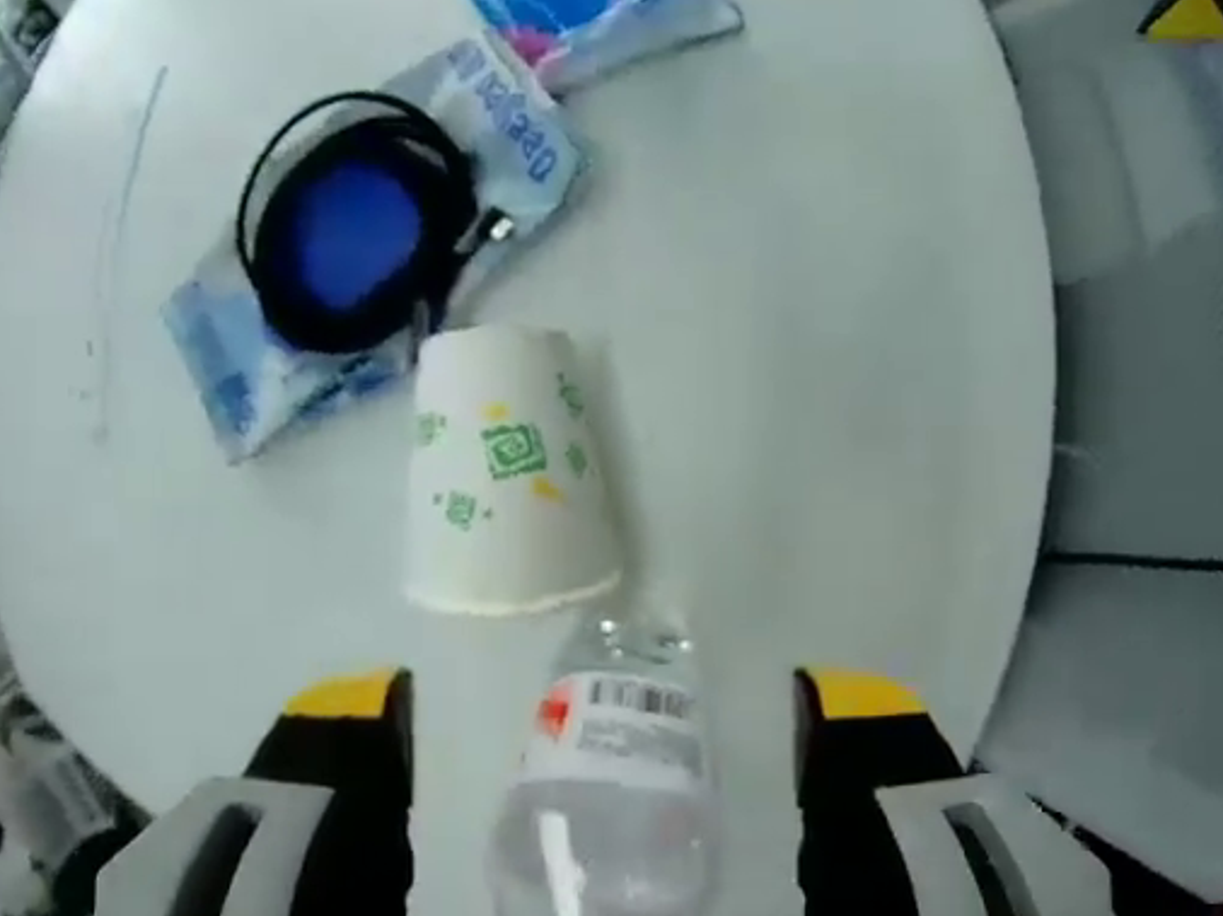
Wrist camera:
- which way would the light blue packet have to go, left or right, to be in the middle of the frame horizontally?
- right
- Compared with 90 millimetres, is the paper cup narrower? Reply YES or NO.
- YES
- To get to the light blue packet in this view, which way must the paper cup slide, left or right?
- left
